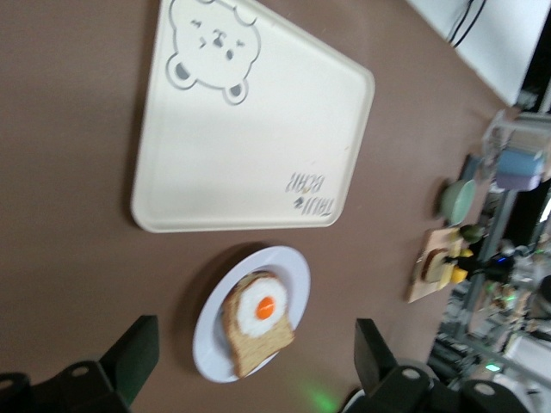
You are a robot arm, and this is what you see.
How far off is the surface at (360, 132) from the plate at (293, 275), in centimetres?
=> About 27.1 centimetres.
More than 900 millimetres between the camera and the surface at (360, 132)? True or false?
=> false
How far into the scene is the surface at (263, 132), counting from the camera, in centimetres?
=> 43.8 centimetres or so.
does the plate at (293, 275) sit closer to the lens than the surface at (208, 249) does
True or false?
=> false
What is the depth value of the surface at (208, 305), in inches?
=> It's about 16.6 inches away.
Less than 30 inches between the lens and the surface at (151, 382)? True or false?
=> true
